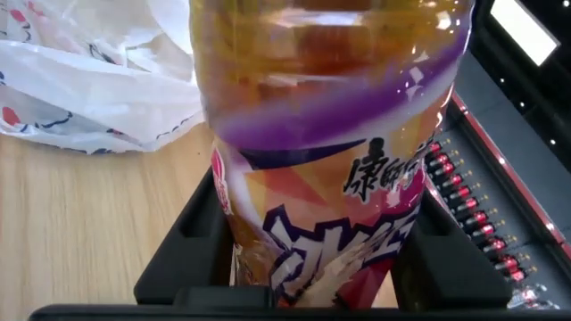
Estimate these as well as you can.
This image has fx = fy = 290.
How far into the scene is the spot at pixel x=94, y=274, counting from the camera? roughly 171 mm
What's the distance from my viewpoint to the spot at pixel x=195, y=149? roughly 343 mm
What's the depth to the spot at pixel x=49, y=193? roughly 173 mm
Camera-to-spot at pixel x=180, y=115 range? roughly 251 mm
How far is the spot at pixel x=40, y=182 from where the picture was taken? roughly 172 mm
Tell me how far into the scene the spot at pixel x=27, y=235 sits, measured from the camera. roughly 152 mm
